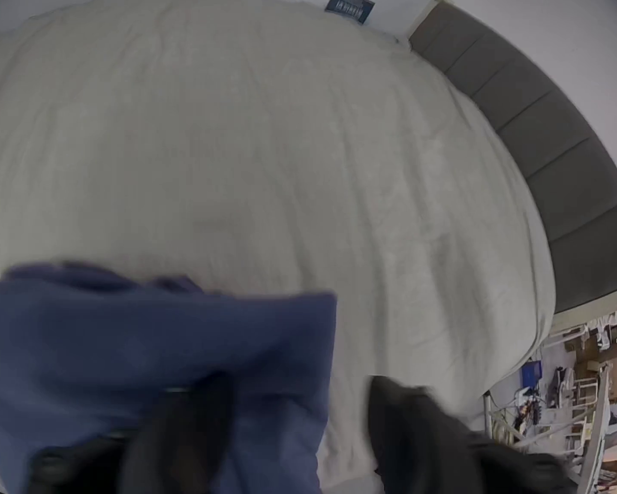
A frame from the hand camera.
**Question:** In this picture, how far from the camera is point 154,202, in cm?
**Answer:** Around 14.7 cm.

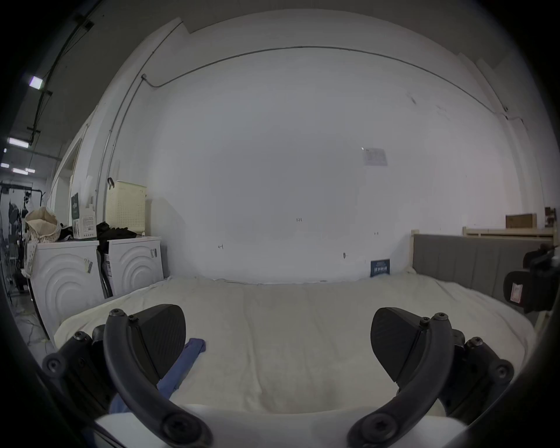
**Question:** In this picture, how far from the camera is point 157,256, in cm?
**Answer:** Around 120.1 cm.

